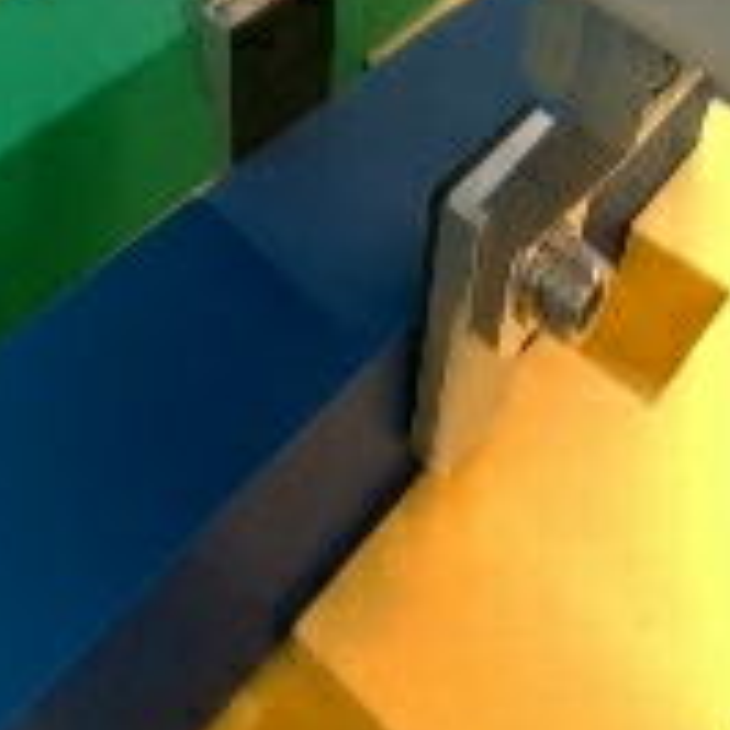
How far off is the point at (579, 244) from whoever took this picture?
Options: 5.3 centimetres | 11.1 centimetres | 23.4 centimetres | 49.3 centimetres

11.1 centimetres

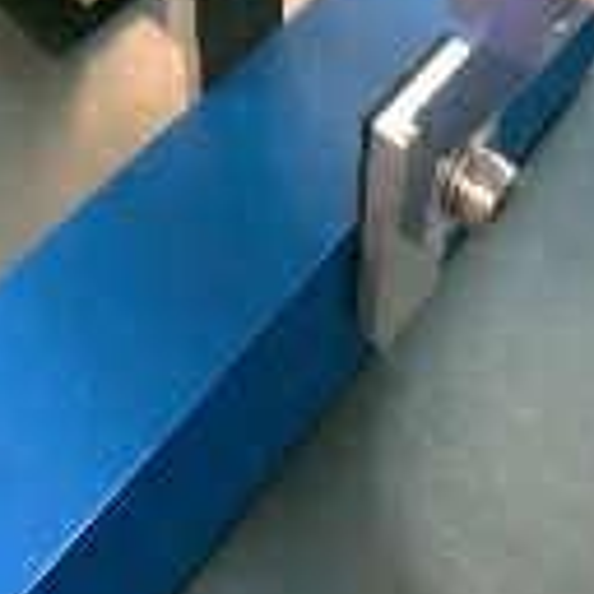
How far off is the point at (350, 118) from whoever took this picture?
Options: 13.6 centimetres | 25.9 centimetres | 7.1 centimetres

13.6 centimetres

